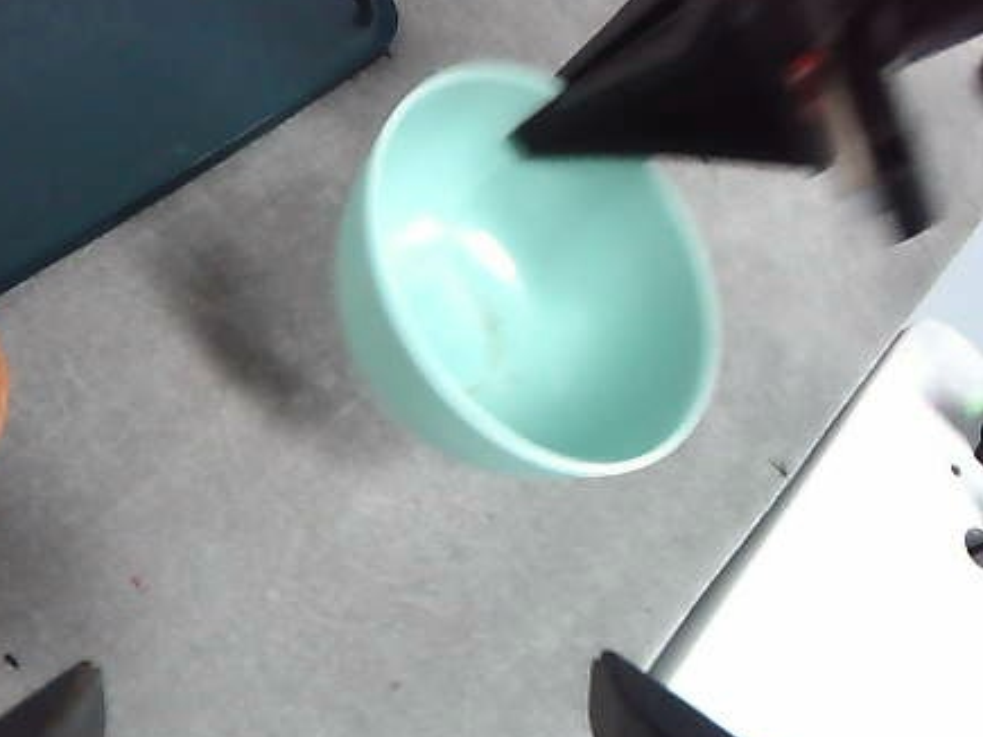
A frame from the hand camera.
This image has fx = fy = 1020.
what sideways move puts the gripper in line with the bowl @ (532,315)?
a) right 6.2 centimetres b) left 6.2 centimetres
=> a
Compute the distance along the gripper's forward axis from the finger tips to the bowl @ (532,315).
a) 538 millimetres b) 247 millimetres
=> b
